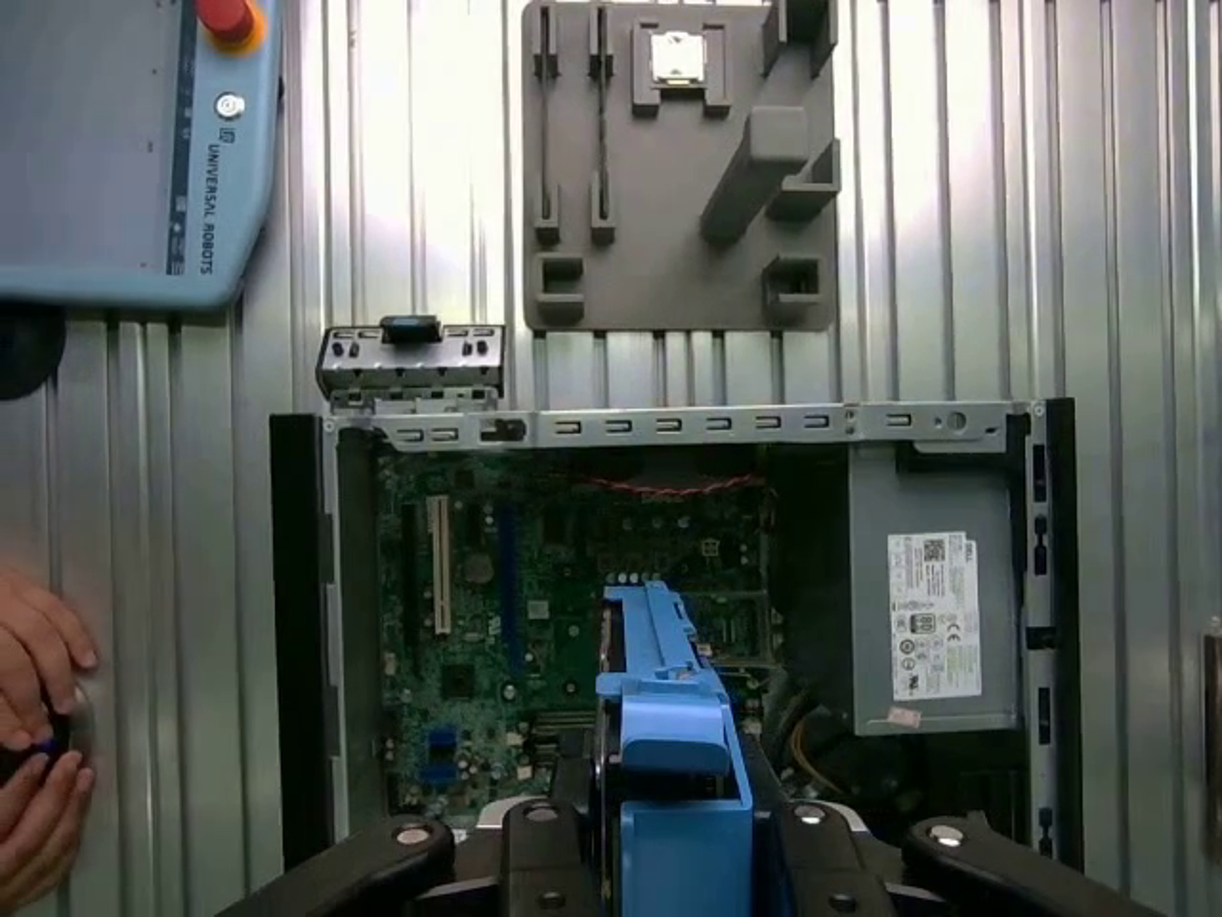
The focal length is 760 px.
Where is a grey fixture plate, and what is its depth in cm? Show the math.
Location: (676, 163)
Opposite edges: (524, 166), (839, 166)
Apparent size = 839 - 524 = 315 px
True size ~ 20.1 cm
Depth = focal length * true size / apparent size = 760 * 20.1 / 315 = 48.5 cm
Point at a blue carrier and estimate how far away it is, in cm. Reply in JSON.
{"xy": [657, 717], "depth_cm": 12.7}
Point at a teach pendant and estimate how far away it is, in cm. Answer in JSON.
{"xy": [134, 144], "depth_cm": 45.9}
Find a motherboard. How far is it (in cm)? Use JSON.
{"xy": [516, 612], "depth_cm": 48.1}
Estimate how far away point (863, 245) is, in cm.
51.5
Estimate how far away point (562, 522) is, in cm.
48.3
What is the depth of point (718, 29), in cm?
49.3
